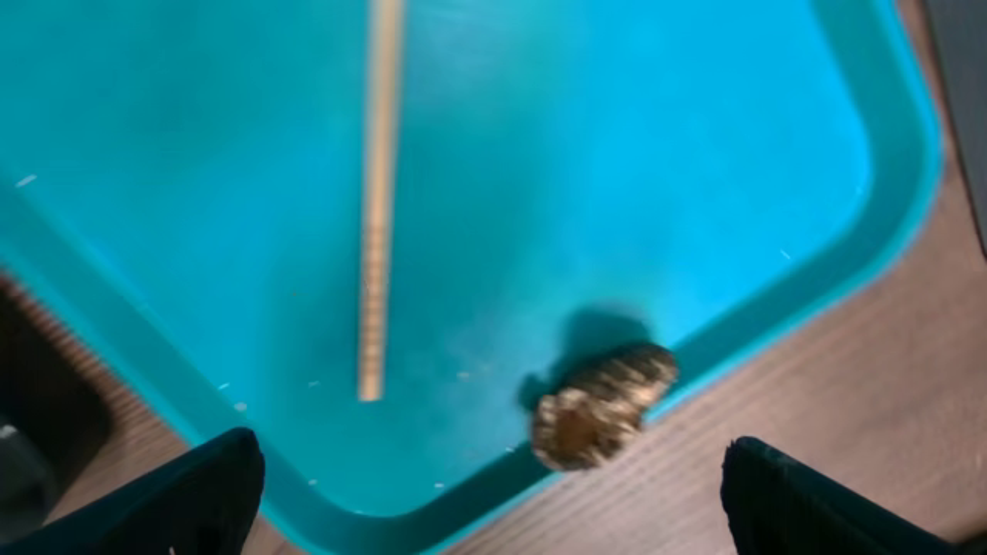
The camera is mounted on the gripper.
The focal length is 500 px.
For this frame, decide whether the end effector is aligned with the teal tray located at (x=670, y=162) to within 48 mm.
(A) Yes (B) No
(B) No
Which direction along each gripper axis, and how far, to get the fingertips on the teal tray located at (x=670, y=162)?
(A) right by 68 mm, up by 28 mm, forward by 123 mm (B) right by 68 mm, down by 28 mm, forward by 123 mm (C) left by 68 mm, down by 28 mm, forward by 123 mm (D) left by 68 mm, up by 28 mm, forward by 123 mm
(A) right by 68 mm, up by 28 mm, forward by 123 mm
